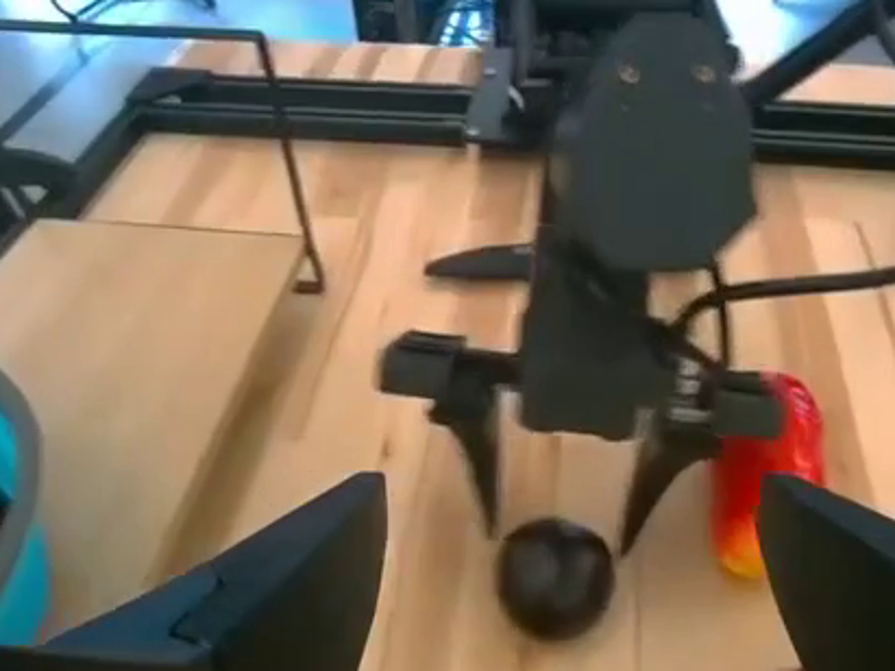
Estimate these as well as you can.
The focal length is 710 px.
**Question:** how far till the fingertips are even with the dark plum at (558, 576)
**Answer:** 17.5 centimetres.

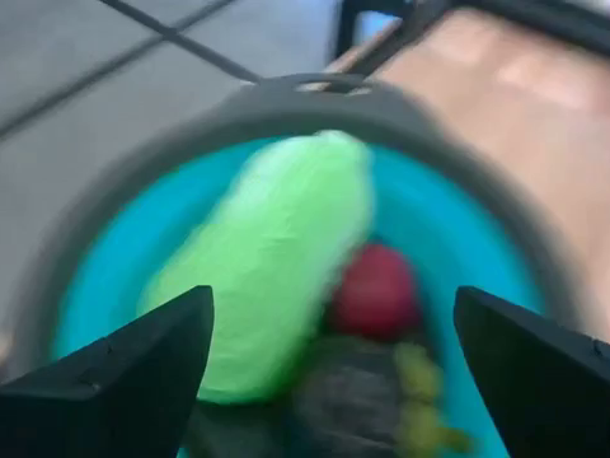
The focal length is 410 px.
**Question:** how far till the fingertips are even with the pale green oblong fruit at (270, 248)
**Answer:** 4.1 centimetres.

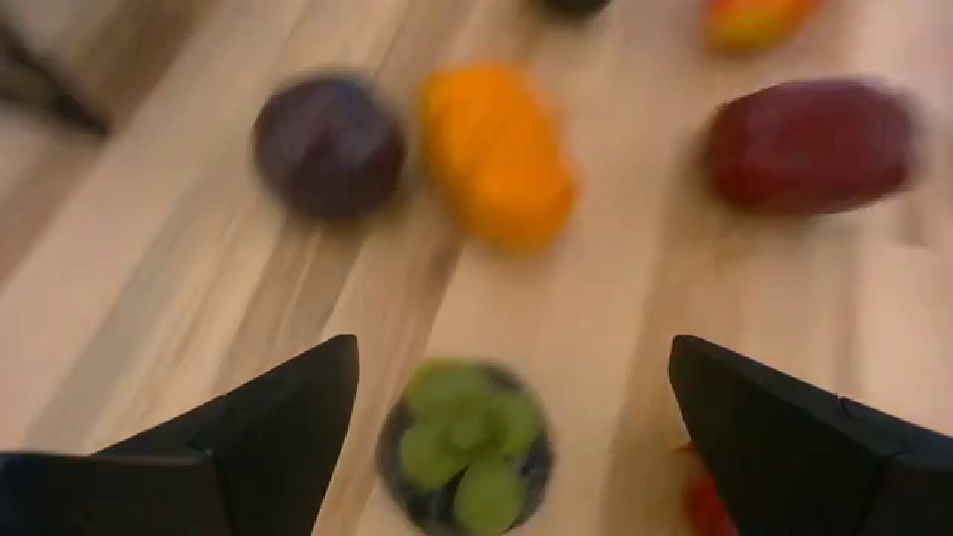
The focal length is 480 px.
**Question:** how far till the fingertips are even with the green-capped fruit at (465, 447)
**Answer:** 1.6 centimetres.

